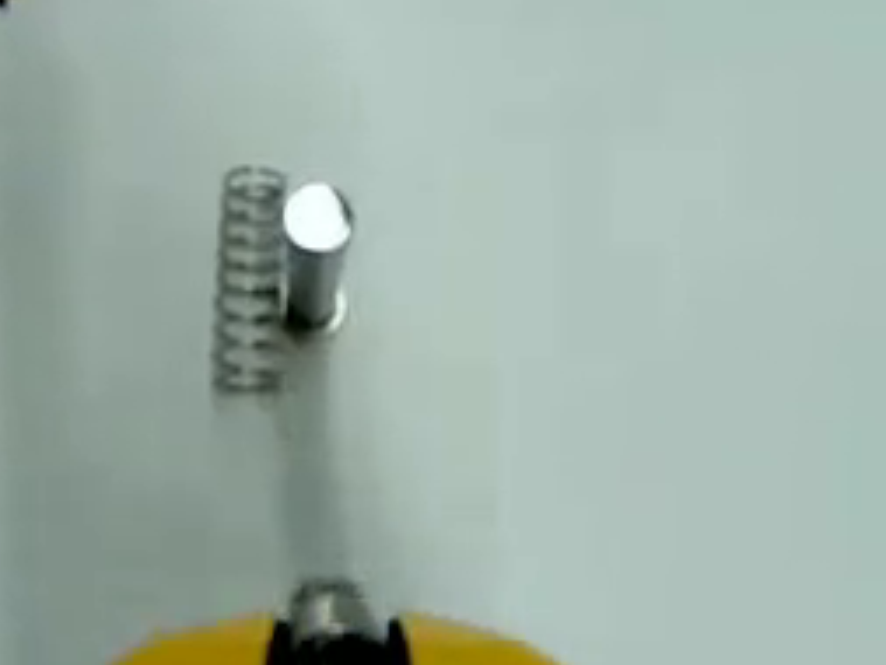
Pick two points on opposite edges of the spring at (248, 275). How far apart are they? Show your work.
Real size ≈ 5.7 cm
Endpoints: (246, 393), (250, 166)
Size in pixels = √((250 - 246)² + (393 - 166)²) = 227 px
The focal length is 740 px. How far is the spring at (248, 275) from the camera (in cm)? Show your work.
Distance = focal length × real size / size in pixels = 740 × 5.7 / 227 = 18.6 cm
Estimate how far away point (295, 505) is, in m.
0.16
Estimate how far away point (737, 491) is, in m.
0.17
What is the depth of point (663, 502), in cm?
16.6
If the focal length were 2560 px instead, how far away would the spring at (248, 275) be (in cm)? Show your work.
Distance = focal length × real size / size in pixels = 2560 × 5.7 / 227 = 64.3 cm
